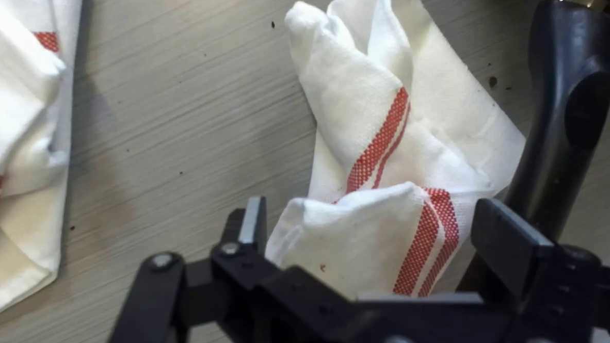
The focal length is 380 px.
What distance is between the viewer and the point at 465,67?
21.3 cm

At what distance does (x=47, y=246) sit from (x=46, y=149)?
6.7 cm

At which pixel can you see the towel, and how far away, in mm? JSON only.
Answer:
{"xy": [400, 142], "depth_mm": 190}

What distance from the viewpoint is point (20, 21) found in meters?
0.186

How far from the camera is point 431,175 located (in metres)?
0.198

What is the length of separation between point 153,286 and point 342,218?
0.090 metres

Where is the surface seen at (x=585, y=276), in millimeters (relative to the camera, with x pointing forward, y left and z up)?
(105, -76, -29)

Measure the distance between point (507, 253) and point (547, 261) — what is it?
0.025m

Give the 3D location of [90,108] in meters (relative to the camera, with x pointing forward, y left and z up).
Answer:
(0.216, 0.124, 0.036)

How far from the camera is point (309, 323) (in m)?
0.081

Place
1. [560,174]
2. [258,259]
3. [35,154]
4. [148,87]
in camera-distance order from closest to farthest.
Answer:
1. [258,259]
2. [560,174]
3. [35,154]
4. [148,87]

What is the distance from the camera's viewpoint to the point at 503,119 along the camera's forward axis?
0.213 metres

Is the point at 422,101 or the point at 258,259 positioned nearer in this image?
the point at 258,259

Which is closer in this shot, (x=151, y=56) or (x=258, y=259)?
(x=258, y=259)

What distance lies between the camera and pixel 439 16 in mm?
216

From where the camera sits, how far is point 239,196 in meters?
0.231

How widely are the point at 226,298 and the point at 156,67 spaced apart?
0.153 metres

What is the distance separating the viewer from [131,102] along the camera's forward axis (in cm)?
21.7
